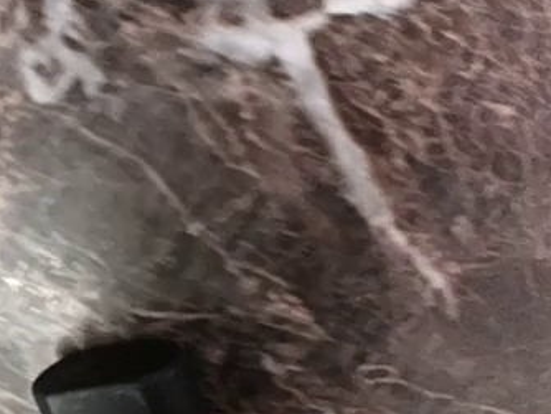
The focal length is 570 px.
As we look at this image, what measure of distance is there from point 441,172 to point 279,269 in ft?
0.09

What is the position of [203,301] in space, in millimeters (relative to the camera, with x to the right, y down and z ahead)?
(-10, 13, 78)

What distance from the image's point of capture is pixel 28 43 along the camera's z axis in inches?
2.62

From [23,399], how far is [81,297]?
0.02 meters

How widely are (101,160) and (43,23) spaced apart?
0.02 metres

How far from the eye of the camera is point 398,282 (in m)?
0.08

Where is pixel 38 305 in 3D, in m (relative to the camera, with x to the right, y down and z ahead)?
(-0.035, 0.015, 0.077)

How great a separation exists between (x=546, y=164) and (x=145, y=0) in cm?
5.8

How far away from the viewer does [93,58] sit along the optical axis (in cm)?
6.8

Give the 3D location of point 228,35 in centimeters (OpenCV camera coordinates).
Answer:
(-0.5, -2.1, 6.8)

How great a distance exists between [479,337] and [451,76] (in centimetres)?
3.9

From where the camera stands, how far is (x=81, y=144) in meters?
0.07

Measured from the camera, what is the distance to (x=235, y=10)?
6.7 centimetres

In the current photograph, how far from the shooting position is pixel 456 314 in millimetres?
81

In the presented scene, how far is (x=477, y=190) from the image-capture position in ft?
0.25

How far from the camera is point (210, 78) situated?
0.227 feet

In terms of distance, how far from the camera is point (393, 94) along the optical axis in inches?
2.80
